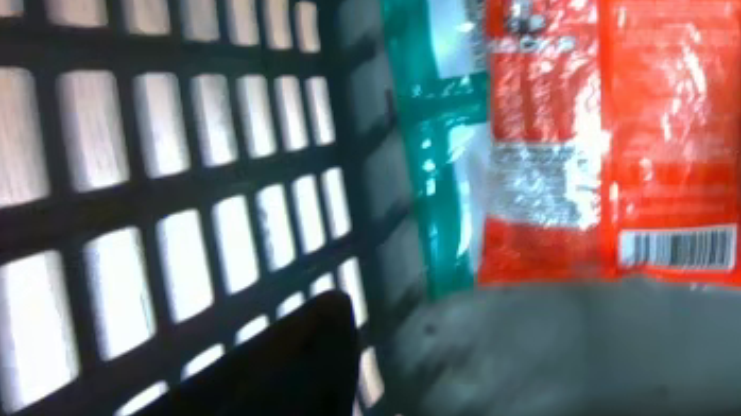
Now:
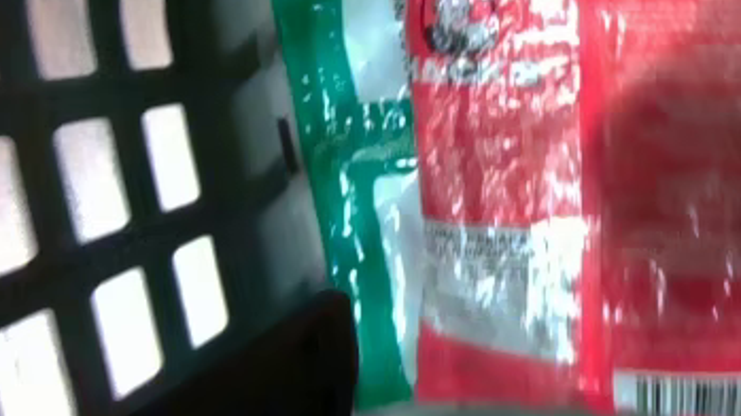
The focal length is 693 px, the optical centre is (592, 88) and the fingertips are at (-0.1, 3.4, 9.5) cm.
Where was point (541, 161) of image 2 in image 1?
[574, 99]
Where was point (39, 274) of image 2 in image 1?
[235, 172]
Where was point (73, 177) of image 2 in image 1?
[261, 111]
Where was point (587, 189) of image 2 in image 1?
[602, 114]
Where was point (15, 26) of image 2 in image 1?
[260, 13]
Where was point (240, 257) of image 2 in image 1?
[354, 187]
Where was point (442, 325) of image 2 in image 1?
[506, 214]
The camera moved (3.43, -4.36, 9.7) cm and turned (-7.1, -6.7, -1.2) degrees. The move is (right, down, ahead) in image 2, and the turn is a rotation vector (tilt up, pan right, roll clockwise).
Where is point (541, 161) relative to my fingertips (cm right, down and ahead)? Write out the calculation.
In image 1: (574, 99)
Lens distortion: small
Without the rotation = (574, 99) rotated by (7.1, 6.7, 1.2) degrees = (656, 13)
Shift in y = 13 − 161 = -148 px
Pixels from centre = 13 − 88 = -75 px
Depth = (focal length × move down − pixels from centre × move ahead) / shift = (693 × (-4.36) − (-75) × 9.7) / (-148) = (-3021.48 − (-727.5)) / (-148) = -2293.98 / (-148) = 15.5 cm
Right of the camera = (x − centre x) × depth / focal length = (541 − 592) × 15.5 / 693 = -1.1 cm
Down from the camera = (y − centre y) × depth / focal length = (161 − 88) × 15.5 / 693 = 1.6 cm
Offset = (right, down, depth) − fingertips = (-1.1, 1.6, 15.5) − (-0.1, 3.4, 9.5) = (-1.0, -1.8, 6.0) cm
Between the fingers? no
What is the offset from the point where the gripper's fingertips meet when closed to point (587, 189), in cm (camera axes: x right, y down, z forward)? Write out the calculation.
In image 1: (602, 114)
Lens distortion: small
Without the rotation = (602, 114) rotated by (7.1, 6.7, 1.2) degrees = (684, 29)
Shift in y = 29 − 189 = -160 px
Pixels from centre = 29 − 88 = -59 px
Depth = (focal length × move down − pixels from centre × move ahead) / shift = (693 × (-4.36) − (-59) × 9.7) / (-160) = (-3021.48 − (-572.3)) / (-160) = -2449.18 / (-160) = 15.3 cm
Right of the camera = (x − centre x) × depth / focal length = (587 − 592) × 15.3 / 693 = -0.1 cm
Down from the camera = (y − centre y) × depth / focal length = (189 − 88) × 15.3 / 693 = 2.2 cm
Offset = (right, down, depth) − fingertips = (-0.1, 2.2, 15.3) − (-0.1, 3.4, 9.5) = (0.0, -1.2, 5.8) cm
Between the fingers? no
